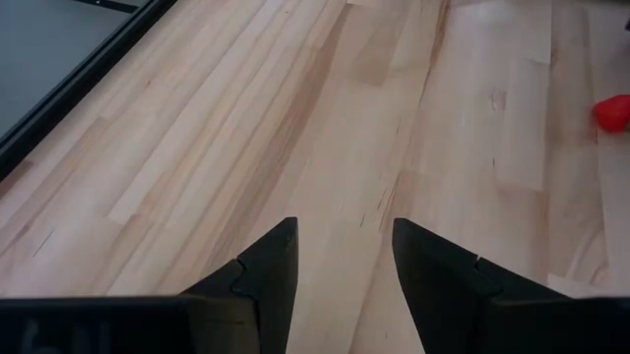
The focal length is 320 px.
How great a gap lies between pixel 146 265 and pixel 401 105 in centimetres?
30.2

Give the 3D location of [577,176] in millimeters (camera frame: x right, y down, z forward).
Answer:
(253, -3, 306)

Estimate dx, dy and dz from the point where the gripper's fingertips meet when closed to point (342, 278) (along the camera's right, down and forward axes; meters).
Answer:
(0.011, 0.063, 0.155)

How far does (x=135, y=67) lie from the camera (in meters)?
0.411

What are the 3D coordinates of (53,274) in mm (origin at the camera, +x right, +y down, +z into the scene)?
(-229, 83, 274)

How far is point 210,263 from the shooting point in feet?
0.903

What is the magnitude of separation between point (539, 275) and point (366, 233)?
0.477 ft

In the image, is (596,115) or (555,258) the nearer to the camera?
(555,258)

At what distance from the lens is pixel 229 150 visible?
0.334m

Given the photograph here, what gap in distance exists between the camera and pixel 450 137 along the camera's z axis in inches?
13.15

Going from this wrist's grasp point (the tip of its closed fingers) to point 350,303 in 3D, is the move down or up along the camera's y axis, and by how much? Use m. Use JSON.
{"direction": "down", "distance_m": 0.080}

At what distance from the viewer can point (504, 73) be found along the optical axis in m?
0.383

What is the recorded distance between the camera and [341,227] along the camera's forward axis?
11.32 inches

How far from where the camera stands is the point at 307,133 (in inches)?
13.47

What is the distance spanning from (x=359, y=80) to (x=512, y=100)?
174 mm

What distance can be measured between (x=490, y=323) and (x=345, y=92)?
1.113ft

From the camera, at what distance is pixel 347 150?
32.9cm

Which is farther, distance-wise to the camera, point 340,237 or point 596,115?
point 596,115

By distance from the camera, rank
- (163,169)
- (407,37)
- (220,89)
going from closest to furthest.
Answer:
(163,169)
(220,89)
(407,37)

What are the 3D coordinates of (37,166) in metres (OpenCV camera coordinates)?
(-0.295, -0.014, 0.333)

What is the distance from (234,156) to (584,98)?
0.395m

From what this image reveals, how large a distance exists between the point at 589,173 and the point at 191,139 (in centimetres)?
40.5

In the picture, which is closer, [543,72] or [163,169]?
[163,169]

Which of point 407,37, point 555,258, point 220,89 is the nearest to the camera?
point 555,258

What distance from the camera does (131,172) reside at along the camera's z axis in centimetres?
32.5

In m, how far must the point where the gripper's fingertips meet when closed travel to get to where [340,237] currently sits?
0.176

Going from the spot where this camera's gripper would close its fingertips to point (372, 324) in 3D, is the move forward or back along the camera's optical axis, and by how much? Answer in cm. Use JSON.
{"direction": "forward", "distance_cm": 13.7}
